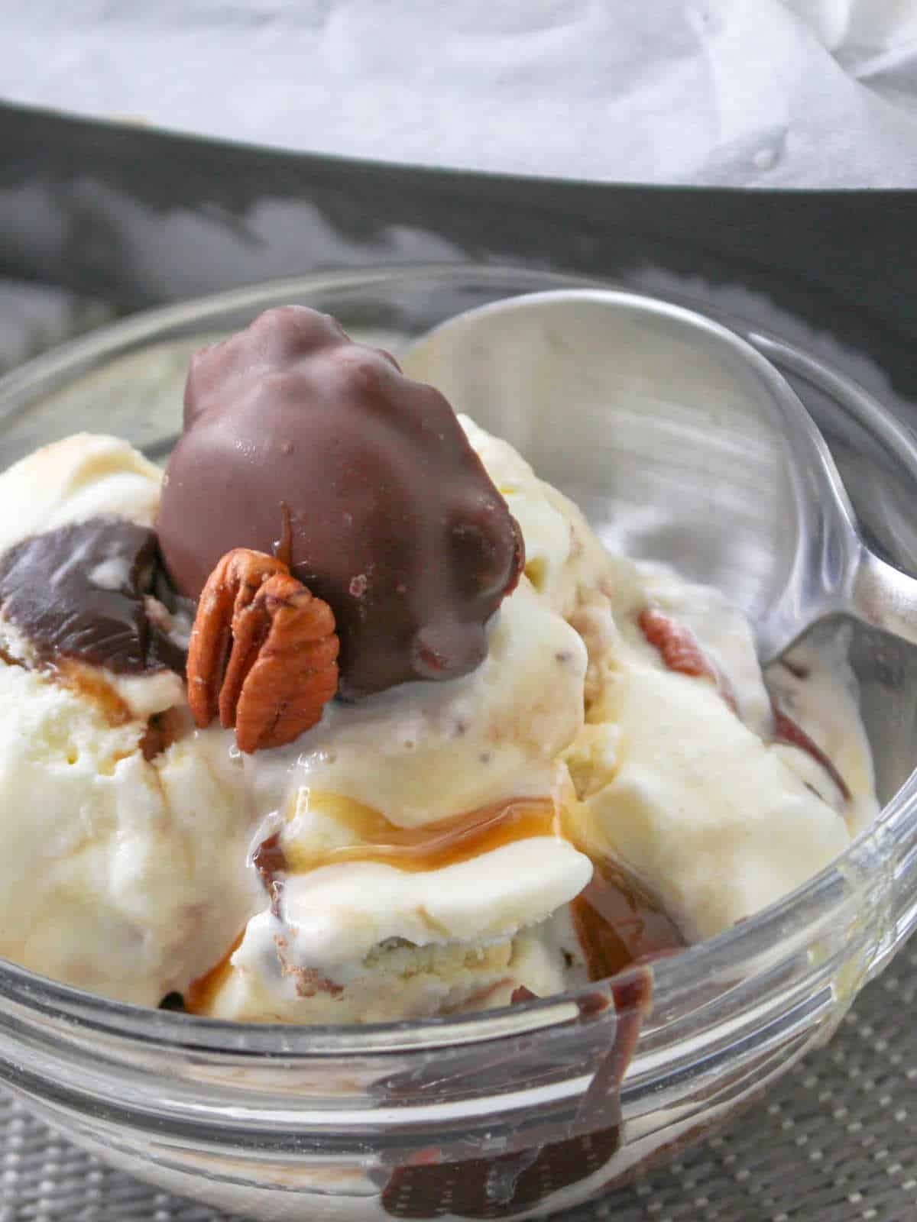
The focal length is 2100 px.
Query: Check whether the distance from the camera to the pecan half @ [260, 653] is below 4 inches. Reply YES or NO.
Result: NO
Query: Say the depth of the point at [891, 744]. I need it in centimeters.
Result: 31.5 centimeters from the camera.
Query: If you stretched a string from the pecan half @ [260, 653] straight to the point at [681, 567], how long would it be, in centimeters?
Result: The distance is about 12.2 centimeters.
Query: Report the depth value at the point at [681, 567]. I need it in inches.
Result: The depth is 14.3 inches.
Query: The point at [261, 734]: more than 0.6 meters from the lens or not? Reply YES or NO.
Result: NO
